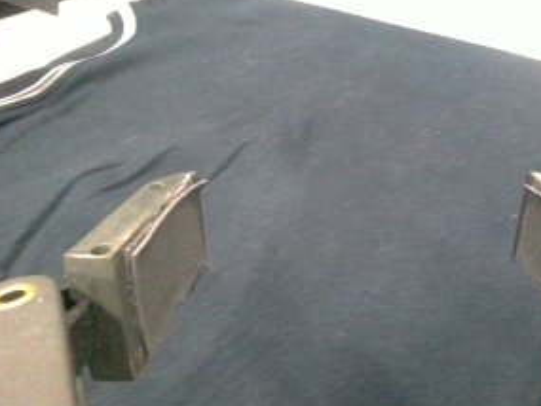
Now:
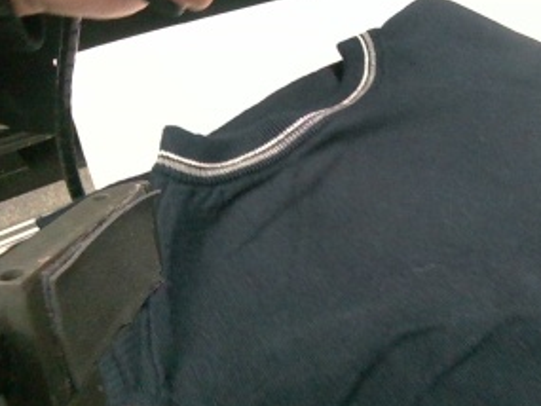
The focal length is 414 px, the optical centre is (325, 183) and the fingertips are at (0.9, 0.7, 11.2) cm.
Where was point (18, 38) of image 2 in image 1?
out of view
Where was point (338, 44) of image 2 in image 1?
[107, 15]
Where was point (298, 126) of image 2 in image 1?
[54, 73]
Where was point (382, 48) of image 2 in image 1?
[140, 13]
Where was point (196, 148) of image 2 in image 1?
out of view
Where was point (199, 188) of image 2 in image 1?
out of view
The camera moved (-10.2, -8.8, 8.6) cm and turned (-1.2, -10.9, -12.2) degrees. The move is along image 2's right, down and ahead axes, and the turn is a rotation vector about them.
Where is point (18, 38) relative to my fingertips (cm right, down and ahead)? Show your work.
Match in image 1: out of view, so can't triangulate
Estimated depth ≈ 20.4 cm
Right of the camera ≈ -15.3 cm
Down from the camera ≈ -7.2 cm
From the fingertips = (right, down, depth) - fingertips = (-15.3, -7.2, 20.4) - (0.9, 0.7, 11.2) = (-16.2, -7.9, 9.2) cm
Would the fingertips close on that exact spot? no
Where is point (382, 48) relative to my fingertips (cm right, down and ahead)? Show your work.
Match in image 1: (140, 13)
Lens distortion: small
With the camera's turn undone = (140, 13) rotated by (1.2, 10.9, 12.2) degrees = (264, -13)
Parallax in x = 264 - 382 = -118 px
Pixels from centre = 264 - 325 = -61 px
Depth = (focal length × move right - pixels from centre × move ahead) / parallax = (414 × (-10.2) - (-61) × 8.6) / (-118) = (-4222.8 - (-524.6)) / (-118) = -3698.2 / (-118) = 31.3 cm
Right of the camera = (x - centre x) × depth / focal length = (382 - 325) × 31.3 / 414 = 4.3 cm
Down from the camera = (y - centre y) × depth / focal length = (48 - 183) × 31.3 / 414 = -10.2 cm
From the fingertips = (right, down, depth) - fingertips = (4.3, -10.2, 31.3) - (0.9, 0.7, 11.2) = (3.4, -10.9, 20.1) cm
Would the fingertips close on that exact spot? no
